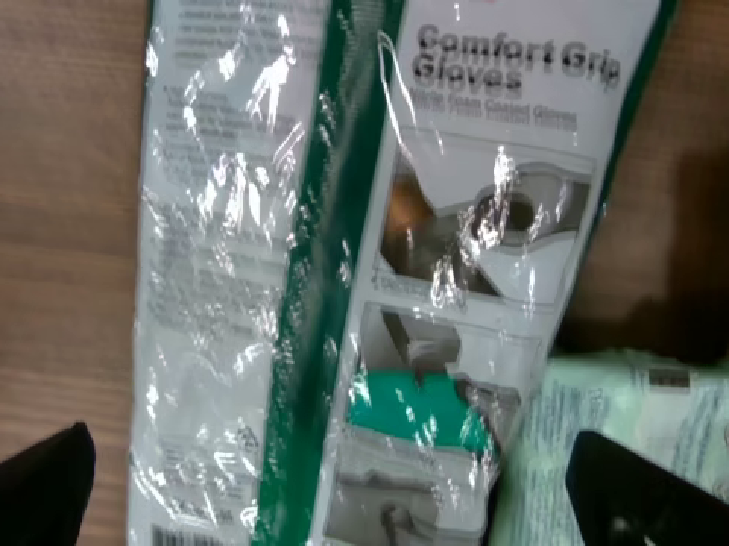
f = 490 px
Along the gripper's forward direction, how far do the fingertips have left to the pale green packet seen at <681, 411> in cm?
3.9 cm.
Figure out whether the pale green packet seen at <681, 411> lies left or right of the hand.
Right.
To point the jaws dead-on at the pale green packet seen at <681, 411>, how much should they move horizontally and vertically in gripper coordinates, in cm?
Right 10.0 cm, down 2.3 cm.
